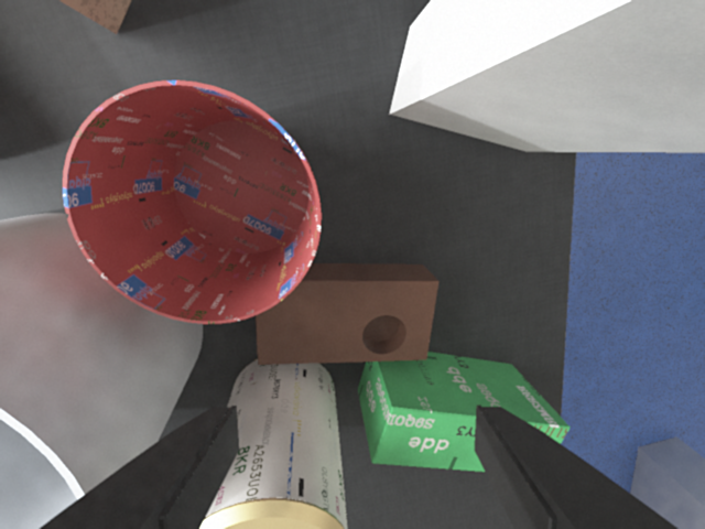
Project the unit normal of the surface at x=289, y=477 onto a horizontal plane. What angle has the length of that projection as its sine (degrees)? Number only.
90
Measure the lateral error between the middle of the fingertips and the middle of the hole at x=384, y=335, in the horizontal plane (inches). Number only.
1.7
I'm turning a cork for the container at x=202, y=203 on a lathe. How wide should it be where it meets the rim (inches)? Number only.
3.2
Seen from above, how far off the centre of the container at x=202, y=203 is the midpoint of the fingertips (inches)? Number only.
2.9
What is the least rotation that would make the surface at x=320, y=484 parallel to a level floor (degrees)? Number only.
90
